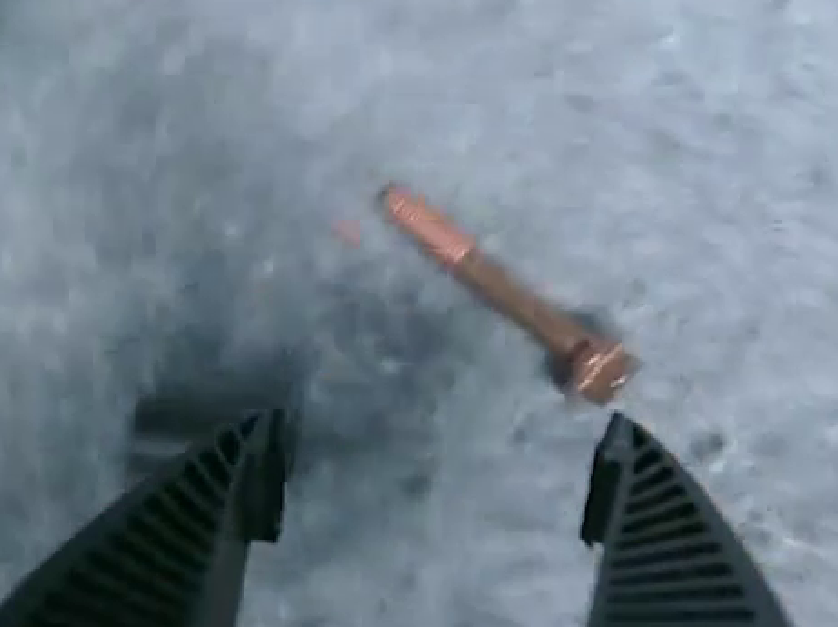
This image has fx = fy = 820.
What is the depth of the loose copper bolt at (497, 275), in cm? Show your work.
Real size ≈ 7.0 cm
Edges: (416, 196), (617, 391)
Size in the image = √((617 - 416)² + (391 - 196)²) = 280 px
Depth = focal length × real size / size in the image = 820 × 7.0 / 280 = 20.5 cm
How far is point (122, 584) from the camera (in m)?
0.09
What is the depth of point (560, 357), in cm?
19.0
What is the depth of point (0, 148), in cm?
22.1
